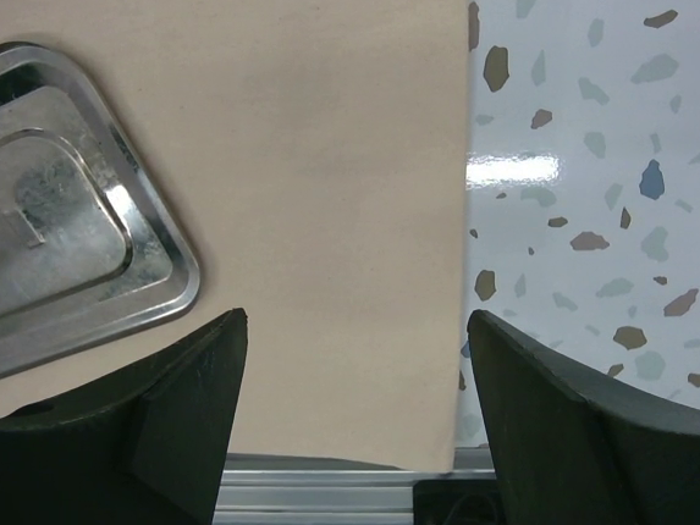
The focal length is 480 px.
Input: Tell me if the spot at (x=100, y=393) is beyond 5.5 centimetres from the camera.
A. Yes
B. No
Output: A
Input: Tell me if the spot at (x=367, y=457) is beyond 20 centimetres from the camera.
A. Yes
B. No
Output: A
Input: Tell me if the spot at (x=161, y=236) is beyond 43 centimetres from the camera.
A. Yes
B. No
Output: B
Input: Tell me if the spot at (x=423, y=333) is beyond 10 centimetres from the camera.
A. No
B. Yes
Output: B
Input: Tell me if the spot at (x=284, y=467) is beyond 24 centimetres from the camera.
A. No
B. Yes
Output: B
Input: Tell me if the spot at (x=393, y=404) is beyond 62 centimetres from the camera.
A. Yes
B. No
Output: B
